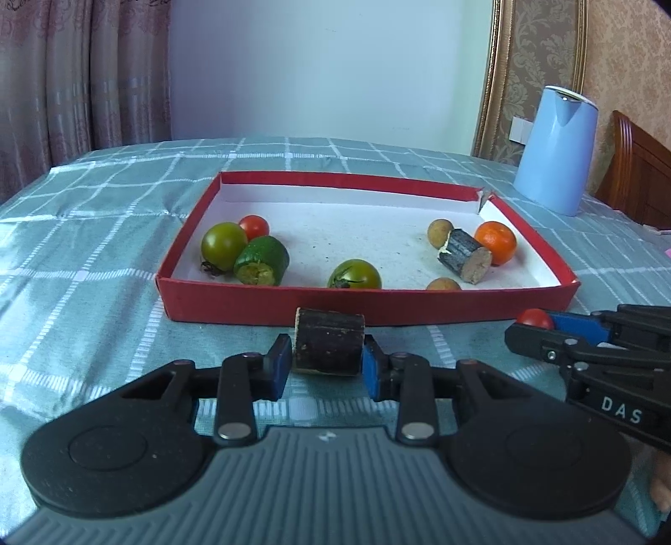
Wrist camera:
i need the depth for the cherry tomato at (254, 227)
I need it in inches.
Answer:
9.6 in
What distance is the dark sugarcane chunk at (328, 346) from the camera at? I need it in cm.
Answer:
13.8 cm
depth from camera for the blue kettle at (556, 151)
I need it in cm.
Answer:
42.0 cm
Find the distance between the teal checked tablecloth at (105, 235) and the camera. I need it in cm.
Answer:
24.8 cm
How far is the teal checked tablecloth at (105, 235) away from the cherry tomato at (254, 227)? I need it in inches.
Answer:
6.2 in
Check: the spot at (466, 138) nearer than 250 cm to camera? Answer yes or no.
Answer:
Yes
